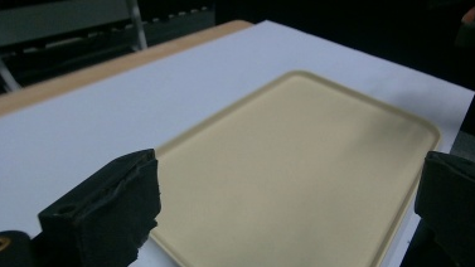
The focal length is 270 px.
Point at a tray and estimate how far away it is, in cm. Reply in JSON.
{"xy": [297, 164], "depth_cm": 33.9}
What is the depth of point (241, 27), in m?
0.71
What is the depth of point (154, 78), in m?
0.47
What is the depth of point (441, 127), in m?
0.42
